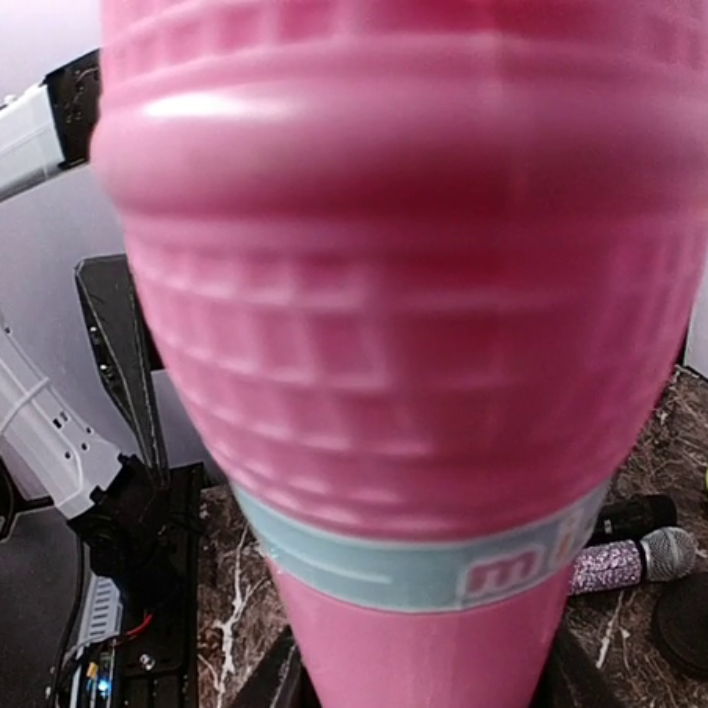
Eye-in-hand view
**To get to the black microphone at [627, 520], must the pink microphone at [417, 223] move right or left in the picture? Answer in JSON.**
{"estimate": "right"}

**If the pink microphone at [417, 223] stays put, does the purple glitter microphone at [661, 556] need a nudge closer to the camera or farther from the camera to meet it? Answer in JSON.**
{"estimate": "closer"}

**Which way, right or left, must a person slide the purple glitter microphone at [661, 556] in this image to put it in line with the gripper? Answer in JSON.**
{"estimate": "left"}

